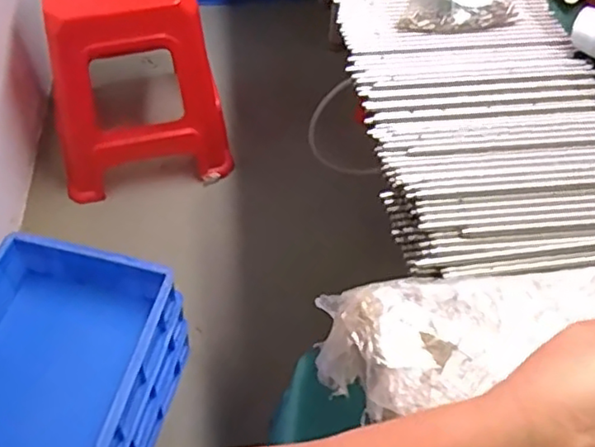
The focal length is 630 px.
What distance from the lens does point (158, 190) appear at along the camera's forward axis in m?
1.480

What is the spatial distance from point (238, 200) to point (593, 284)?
3.757 feet

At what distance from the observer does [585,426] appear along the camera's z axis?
0.277 m

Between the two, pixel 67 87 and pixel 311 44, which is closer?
pixel 67 87

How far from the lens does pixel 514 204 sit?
0.559 meters

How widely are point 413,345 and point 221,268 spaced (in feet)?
3.944

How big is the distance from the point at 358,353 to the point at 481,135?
27.9 cm

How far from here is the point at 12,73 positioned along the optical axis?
1412mm

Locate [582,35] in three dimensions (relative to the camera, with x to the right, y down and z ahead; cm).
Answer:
(30.0, -20.0, 69.1)

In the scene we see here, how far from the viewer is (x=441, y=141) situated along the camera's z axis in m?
0.617

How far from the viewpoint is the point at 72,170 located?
1.404m

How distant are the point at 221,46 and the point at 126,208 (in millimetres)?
671

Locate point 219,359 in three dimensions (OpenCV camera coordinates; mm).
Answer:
(-206, 356, 1666)

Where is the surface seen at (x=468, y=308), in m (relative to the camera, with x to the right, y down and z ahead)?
(0.124, 0.062, 0.482)

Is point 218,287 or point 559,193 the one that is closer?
point 559,193

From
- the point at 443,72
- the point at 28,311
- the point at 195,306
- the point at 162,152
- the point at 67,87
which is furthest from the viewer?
the point at 195,306

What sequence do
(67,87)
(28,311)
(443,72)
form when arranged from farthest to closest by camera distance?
(67,87) → (28,311) → (443,72)

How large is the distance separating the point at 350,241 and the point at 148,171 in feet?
1.829

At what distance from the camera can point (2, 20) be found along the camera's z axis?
4.661 ft

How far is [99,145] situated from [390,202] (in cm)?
93.9

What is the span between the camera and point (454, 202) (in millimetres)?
548

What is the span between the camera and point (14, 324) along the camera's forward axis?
1.035 metres

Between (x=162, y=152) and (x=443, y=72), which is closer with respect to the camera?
(x=443, y=72)
